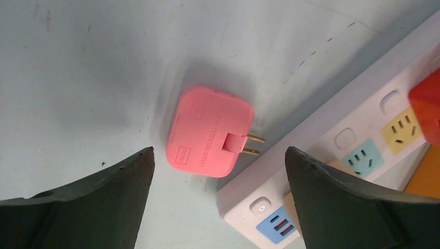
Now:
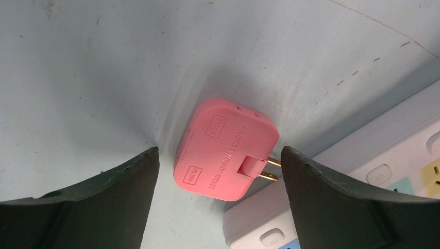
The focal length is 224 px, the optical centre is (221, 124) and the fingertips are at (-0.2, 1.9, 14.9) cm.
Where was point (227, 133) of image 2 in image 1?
[208, 114]
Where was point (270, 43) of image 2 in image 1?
[236, 34]
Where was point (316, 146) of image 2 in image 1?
[291, 120]
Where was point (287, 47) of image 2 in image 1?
[251, 36]
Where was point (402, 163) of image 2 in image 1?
[363, 125]
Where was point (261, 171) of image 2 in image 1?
[243, 146]
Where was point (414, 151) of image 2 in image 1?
[371, 113]
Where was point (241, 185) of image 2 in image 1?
[227, 161]
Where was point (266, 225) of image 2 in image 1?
[254, 194]
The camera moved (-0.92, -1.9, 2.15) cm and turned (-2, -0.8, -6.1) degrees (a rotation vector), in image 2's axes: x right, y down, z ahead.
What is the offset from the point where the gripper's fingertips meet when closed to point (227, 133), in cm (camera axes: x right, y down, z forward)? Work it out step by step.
Match in image 1: (208, 114)
Lens distortion: small
Corrected for the turn = (208, 114) rotated by (2, 0.8, 6.1) degrees = (213, 105)
Parallax in y = 105 − 133 = -28 px
Pixels from centre = 105 − 124 = -19 px
Depth = (focal length × move down − pixels from centre × move ahead) ÷ parallax = (224 × (-1.9) − (-19) × 2.15) ÷ (-28) = (-425.6 − (-40.85)) ÷ (-28) = -384.75 ÷ (-28) = 13.7 cm
Right of the camera = (x − centre x) × depth ÷ focal length = (227 − 221) × 13.7 ÷ 224 = 0.4 cm
Down from the camera = (y − centre y) × depth ÷ focal length = (133 − 124) × 13.7 ÷ 224 = 0.6 cm
Offset = (right, down, depth) − fingertips = (0.4, 0.6, 13.7) − (-0.2, 1.9, 14.9) = (0.6, -1.3, -1.2) cm
If I closed now, would that point be between the fingertips? maybe
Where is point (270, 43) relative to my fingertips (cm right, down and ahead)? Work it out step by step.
Match in image 1: (236, 34)
Lens distortion: small
Corrected for the turn = (236, 34) rotated by (2, 0.8, 6.1) degrees = (249, 27)
Parallax in x = 249 − 270 = -21 px
Pixels from centre = 249 − 221 = 28 px
Depth = (focal length × move right − pixels from centre × move ahead) ÷ parallax = (224 × (-0.92) − 28 × 2.15) ÷ (-21) = (-206.08 − 60.2) ÷ (-21) = -266.28 ÷ (-21) = 12.7 cm
Right of the camera = (x − centre x) × depth ÷ focal length = (270 − 221) × 12.7 ÷ 224 = 2.8 cm
Down from the camera = (y − centre y) × depth ÷ focal length = (43 − 124) × 12.7 ÷ 224 = -4.6 cm
Offset = (right, down, depth) − fingertips = (2.8, -4.6, 12.7) − (-0.2, 1.9, 14.9) = (3.0, -6.5, -2.2) cm
If I closed now, would that point be between the fingertips? no
